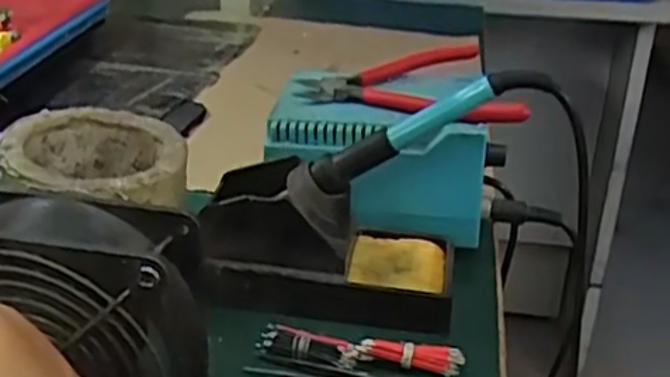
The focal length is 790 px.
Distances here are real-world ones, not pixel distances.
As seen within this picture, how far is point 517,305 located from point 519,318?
42mm

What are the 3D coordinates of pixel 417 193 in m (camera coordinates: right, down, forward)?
(0.053, 0.003, 0.508)

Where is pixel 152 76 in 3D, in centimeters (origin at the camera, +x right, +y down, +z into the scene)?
(-18.6, -11.4, 80.7)

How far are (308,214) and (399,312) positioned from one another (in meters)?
0.077

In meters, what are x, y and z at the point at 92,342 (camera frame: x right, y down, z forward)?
(-0.092, 0.058, 0.298)

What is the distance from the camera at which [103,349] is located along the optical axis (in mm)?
299

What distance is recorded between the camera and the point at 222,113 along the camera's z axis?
786mm

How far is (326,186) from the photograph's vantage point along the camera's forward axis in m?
0.447

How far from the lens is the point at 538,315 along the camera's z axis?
6.100 feet

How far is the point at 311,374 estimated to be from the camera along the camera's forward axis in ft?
1.342

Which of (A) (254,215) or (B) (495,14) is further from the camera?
(B) (495,14)

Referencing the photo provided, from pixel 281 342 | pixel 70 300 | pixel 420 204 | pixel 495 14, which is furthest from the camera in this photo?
pixel 495 14

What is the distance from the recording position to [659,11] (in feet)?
4.740

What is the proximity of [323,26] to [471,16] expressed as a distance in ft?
1.260

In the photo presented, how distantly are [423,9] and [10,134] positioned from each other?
0.955 m

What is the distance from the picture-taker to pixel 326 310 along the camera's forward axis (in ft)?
1.500

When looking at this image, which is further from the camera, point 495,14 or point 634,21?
point 634,21

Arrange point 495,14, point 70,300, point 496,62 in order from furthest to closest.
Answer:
point 496,62 > point 495,14 > point 70,300

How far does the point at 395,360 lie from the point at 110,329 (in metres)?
0.173

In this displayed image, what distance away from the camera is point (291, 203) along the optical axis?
1.437 ft

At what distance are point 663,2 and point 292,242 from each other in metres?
1.226

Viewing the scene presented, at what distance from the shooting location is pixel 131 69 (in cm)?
83.4

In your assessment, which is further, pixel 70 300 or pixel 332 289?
pixel 332 289
